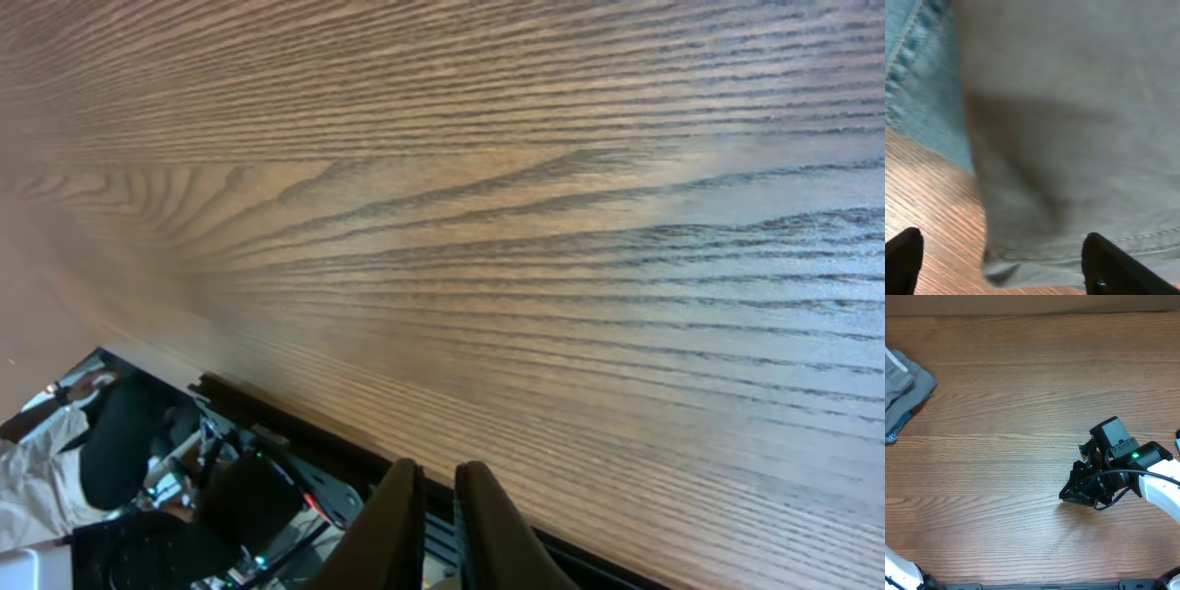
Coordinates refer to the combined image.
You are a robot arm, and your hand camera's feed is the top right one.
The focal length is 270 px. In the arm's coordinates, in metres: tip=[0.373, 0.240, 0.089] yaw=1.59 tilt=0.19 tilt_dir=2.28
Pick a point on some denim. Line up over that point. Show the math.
Denim: at (898, 74)
Going straight down, the gripper lands at: (982, 152)
Offset right in the image ≈ -0.050 m
Offset up in the image ≈ 0.052 m
Image right, in the arm's axes = (cos(yaw), sin(yaw)) = (cos(1.59), sin(1.59)) = (-0.019, 1.000)
Image up, in the arm's axes = (-sin(yaw), cos(yaw)) = (-1.000, -0.019)
Move = offset right × image right + offset up × image up = -0.050 × (-0.019, 1.000) + 0.052 × (-1.000, -0.019) = (-0.051, -0.051) m
New position = tip + move = (0.373, 0.240) + (-0.051, -0.051) = (0.322, 0.189) m
Length of the move = √((-0.051)² + (-0.051)²) = 0.072 m
Lined up to begin with (within 0.02 m)? 0.072 ≥ 0.02, so no
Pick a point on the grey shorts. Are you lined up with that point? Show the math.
Grey shorts: at (1110, 123)
Going straight down, the gripper lands at: (982, 152)
Offset right in the image ≈ 0.089 m
Offset up in the image ≈ 0.019 m
Image right, in the arm's axes = (cos(yaw), sin(yaw)) = (cos(1.59), sin(1.59)) = (-0.019, 1.000)
Image up, in the arm's axes = (-sin(yaw), cos(yaw)) = (-1.000, -0.019)
Move = offset right × image right + offset up × image up = 0.089 × (-0.019, 1.000) + 0.019 × (-1.000, -0.019) = (-0.021, 0.089) m
New position = tip + move = (0.373, 0.240) + (-0.021, 0.089) = (0.352, 0.329) m
Length of the move = √((-0.021)² + 0.089²) = 0.091 m
Lined up (within 0.02 m)? 0.091 ≥ 0.02, so no
